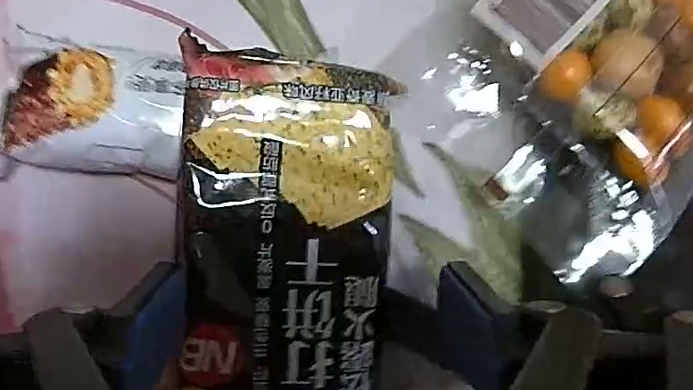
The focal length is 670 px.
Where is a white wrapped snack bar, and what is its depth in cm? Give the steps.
Position in the image: (83, 116)
Opposite edges: (83, 170), (84, 46)
Apparent size = sqrt((84 - 83)^2 + (170 - 46)^2) = 124 px
Real size ≈ 3.5 cm
Depth = focal length * real size / apparent size = 670 * 3.5 / 124 = 18.9 cm
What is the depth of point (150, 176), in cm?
18.8
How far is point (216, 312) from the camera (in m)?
0.16
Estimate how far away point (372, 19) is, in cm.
21.1
